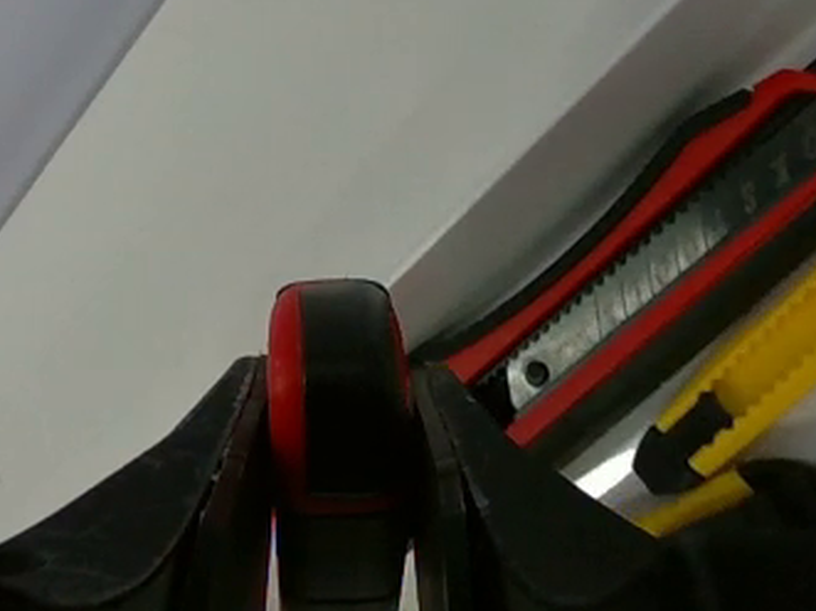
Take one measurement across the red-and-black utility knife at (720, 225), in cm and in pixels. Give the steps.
Actual span ≈ 3.2 cm
Edges: (658, 153), (773, 286)
Apparent span = sqrt((773 - 658)^2 + (286 - 153)^2) = 176 px
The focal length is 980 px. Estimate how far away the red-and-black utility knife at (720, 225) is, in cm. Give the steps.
Depth = focal length * actual span / apparent span = 980 * 3.2 / 176 = 17.8 cm
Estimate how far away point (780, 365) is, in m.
0.177
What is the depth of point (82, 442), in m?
0.355
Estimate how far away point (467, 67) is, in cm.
24.3
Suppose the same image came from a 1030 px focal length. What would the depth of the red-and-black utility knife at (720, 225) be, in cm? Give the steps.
Depth = focal length * actual span / apparent span = 1030 * 3.2 / 176 = 18.7 cm
